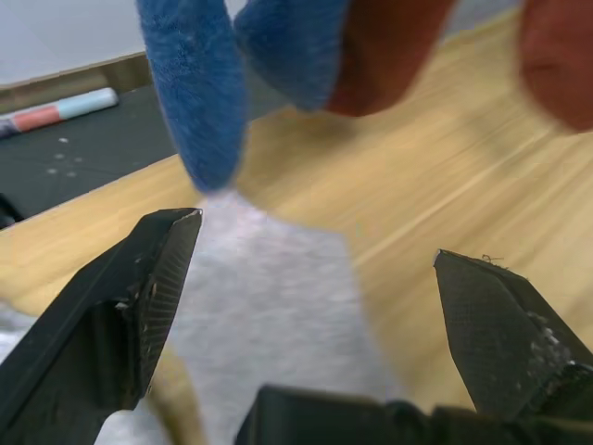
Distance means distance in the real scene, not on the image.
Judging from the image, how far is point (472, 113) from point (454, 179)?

5.8 cm

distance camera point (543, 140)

22.6 cm

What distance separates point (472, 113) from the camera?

23.7 cm

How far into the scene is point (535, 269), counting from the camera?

18.3 cm

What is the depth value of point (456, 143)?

22.4 cm

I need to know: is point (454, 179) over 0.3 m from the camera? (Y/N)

N

